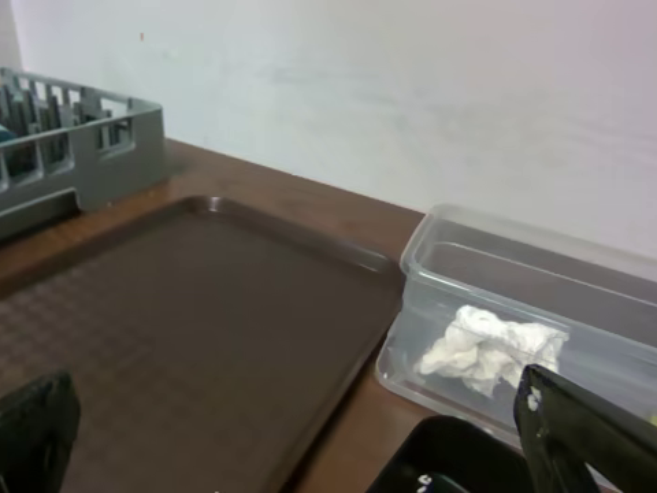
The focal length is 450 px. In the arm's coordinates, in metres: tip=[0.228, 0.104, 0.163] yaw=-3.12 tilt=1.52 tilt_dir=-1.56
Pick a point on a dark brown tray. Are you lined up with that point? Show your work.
Dark brown tray: at (211, 319)
Spot straight below the gripper: below the picture
Error right in the picture ~ -0.054 m
Error up in the picture ~ 0.234 m
Picture right, in the arm's axes = (cos(yaw), sin(yaw)) = (cos(-3.12), sin(-3.12)) = (-1.000, -0.022)
Picture up, in the arm's axes = (-sin(yaw), cos(yaw)) = (0.022, -1.000)
Move = error right * picture right + error up * picture up = -0.054 * (-1.000, -0.022) + 0.234 * (0.022, -1.000) = (0.059, -0.233) m
New position = tip + move = (0.228, 0.104) + (0.059, -0.233) = (0.287, -0.129) m
Length of the move = sqrt(0.059**2 + (-0.233)**2) = 0.240 m
Lined up (within 0.02 m)? 0.240 >= 0.02, so no
